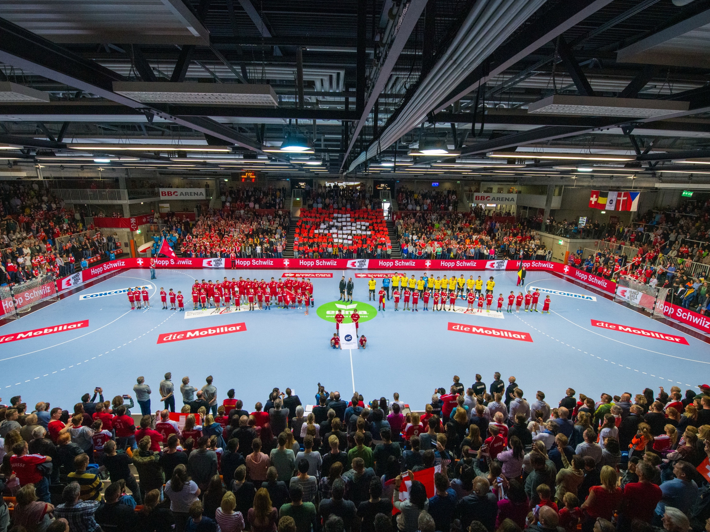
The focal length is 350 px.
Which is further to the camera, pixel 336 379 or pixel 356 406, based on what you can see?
pixel 336 379

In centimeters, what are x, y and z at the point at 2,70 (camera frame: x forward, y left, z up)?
(542, 556, 308)

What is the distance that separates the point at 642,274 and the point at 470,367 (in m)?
14.9

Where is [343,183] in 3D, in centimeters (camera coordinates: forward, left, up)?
(3355, 110, 791)

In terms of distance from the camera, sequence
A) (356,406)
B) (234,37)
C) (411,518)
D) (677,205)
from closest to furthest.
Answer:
(411,518), (234,37), (356,406), (677,205)

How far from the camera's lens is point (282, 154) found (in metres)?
12.7

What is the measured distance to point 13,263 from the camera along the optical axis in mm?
16772

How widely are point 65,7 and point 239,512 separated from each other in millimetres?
4987

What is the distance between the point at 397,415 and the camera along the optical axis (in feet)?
21.3

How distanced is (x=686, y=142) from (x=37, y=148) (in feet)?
67.5

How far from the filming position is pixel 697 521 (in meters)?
4.17

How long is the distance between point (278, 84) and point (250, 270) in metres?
17.7

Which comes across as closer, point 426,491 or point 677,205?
point 426,491

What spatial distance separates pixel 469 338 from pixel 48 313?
57.6 feet

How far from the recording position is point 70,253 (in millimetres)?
20563

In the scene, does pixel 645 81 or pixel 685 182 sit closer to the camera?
pixel 645 81

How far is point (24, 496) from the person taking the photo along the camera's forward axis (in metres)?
3.68

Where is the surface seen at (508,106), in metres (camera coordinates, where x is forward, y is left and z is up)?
(8.15, -3.51, 3.67)

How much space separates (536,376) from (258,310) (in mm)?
11223

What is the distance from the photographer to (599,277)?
832 inches

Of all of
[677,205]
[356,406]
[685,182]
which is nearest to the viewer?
[356,406]

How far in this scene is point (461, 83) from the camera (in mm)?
3960

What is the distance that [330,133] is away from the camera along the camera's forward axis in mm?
12819
